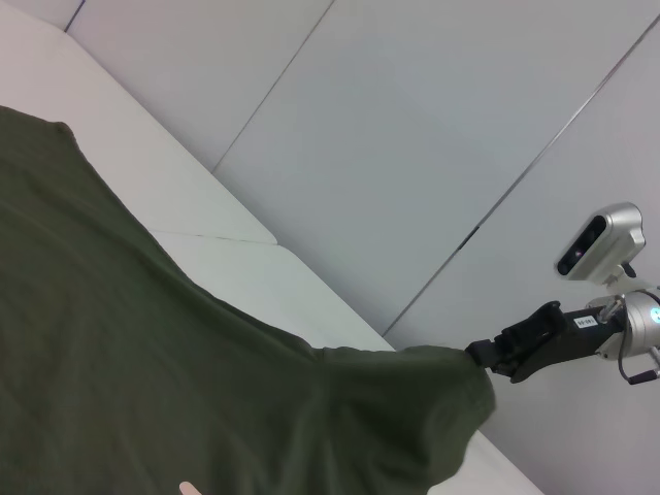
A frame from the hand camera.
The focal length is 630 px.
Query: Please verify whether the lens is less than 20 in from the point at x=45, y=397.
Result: Yes
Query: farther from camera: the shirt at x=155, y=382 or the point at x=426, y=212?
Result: The point at x=426, y=212
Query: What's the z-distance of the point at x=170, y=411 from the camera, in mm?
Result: 418 mm
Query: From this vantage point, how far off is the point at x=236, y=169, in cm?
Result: 99.5 cm
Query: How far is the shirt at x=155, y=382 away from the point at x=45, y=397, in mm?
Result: 89 mm
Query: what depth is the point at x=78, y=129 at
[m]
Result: 0.755 m
